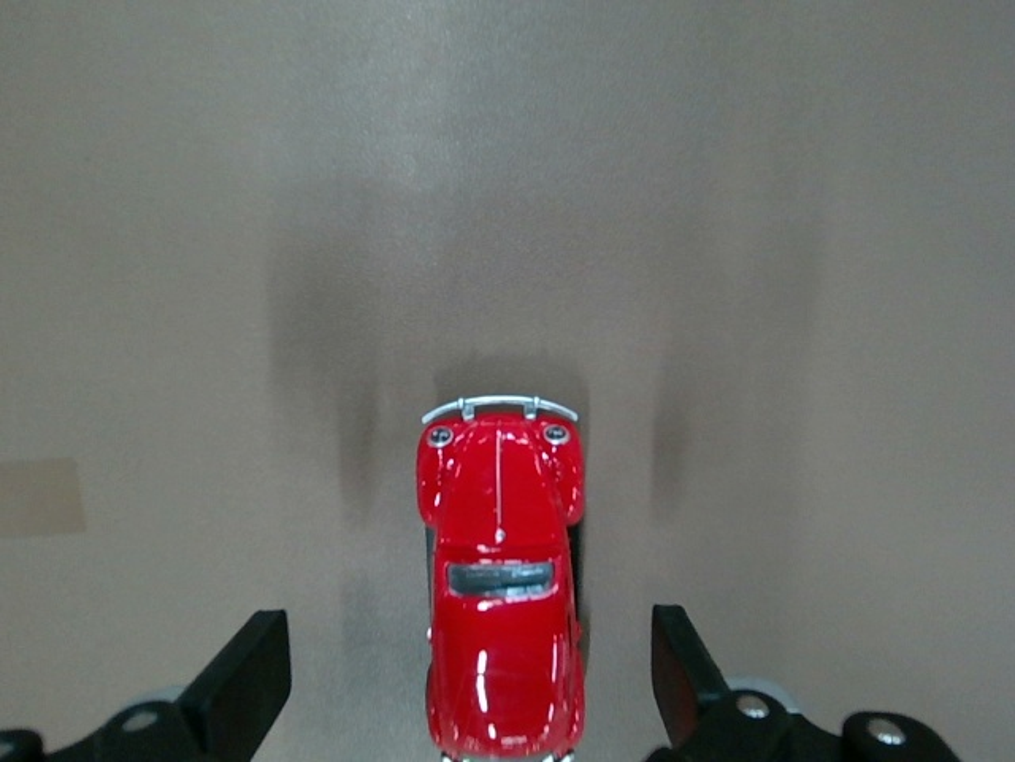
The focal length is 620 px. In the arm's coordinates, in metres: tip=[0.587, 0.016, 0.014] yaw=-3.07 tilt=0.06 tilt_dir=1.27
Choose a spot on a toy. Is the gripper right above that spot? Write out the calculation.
Toy: pixel (498, 572)
Spot straight below the gripper: (473, 620)
Gap right in the picture ≈ 0.007 m
Gap up in the picture ≈ 0.019 m
Picture right, in the arm's axes = (cos(yaw), sin(yaw)) = (cos(-3.07), sin(-3.07)) = (-0.997, -0.072)
Picture up, in the arm's axes = (-sin(yaw), cos(yaw)) = (0.072, -0.997)
Move = gap right × picture right + gap up × picture up = 0.007 × (-0.997, -0.072) + 0.019 × (0.072, -0.997) = (-0.006, -0.019) m
Target = tip + move = (0.587, 0.016) + (-0.006, -0.019) = (0.581, -0.003) m
Distance to move = √((-0.006)² + (-0.019)²) = 0.01992 m
Lined up (within 0.02 m)? 0.01992 < 0.02, so yes
